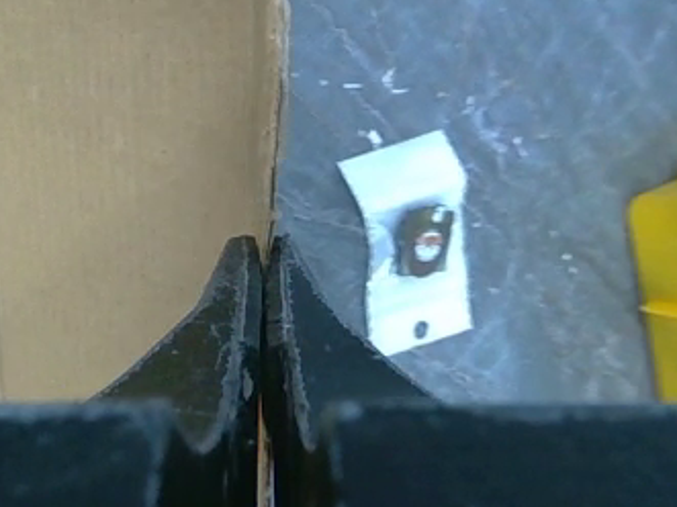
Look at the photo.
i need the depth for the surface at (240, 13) 0.15m.
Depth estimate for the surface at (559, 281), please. 0.38m.
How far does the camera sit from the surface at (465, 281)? 0.35m.
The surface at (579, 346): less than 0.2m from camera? No.
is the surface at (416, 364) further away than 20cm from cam Yes.
